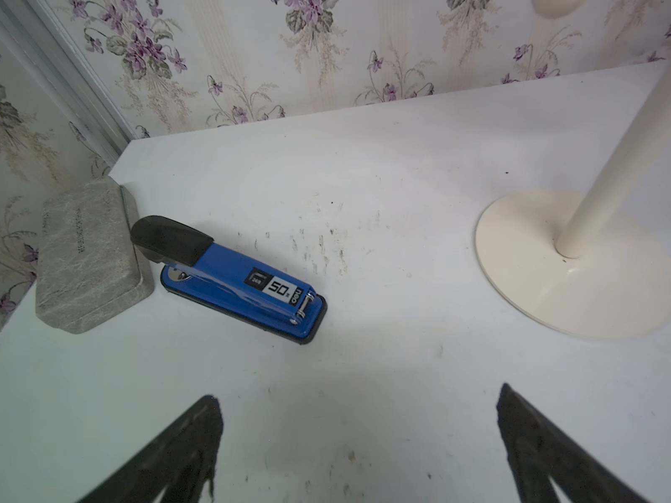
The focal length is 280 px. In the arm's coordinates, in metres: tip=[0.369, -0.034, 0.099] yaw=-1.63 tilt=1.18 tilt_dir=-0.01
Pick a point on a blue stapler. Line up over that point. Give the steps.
Blue stapler: pixel (241, 287)
Spot straight below the gripper: (380, 448)
Error right in the picture ≈ -0.086 m
Error up in the picture ≈ 0.081 m
Picture right, in the arm's axes = (cos(yaw), sin(yaw)) = (cos(-1.63), sin(-1.63)) = (-0.059, -0.998)
Picture up, in the arm's axes = (-sin(yaw), cos(yaw)) = (0.998, -0.059)
Move = error right × picture right + error up × picture up = -0.086 × (-0.059, -0.998) + 0.081 × (0.998, -0.059) = (0.086, 0.081) m
Goal = tip + move = (0.369, -0.034) + (0.086, 0.081) = (0.455, 0.047) m
Distance to move = √(0.086² + 0.081²) = 0.118 m
Lined up to begin with (within 0.02 m)? 0.118 ≥ 0.02, so no
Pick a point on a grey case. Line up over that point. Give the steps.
Grey case: pixel (84, 252)
Spot straight below the gripper: (380, 448)
Error right in the picture ≈ -0.241 m
Error up in the picture ≈ 0.129 m
Picture right, in the arm's axes = (cos(yaw), sin(yaw)) = (cos(-1.63), sin(-1.63)) = (-0.059, -0.998)
Picture up, in the arm's axes = (-sin(yaw), cos(yaw)) = (0.998, -0.059)
Move = error right × picture right + error up × picture up = -0.241 × (-0.059, -0.998) + 0.129 × (0.998, -0.059) = (0.143, 0.233) m
Goal = tip + move = (0.369, -0.034) + (0.143, 0.233) = (0.512, 0.199) m
Distance to move = √(0.143² + 0.233²) = 0.273 m
Lined up to begin with (within 0.02 m)? 0.273 ≥ 0.02, so no
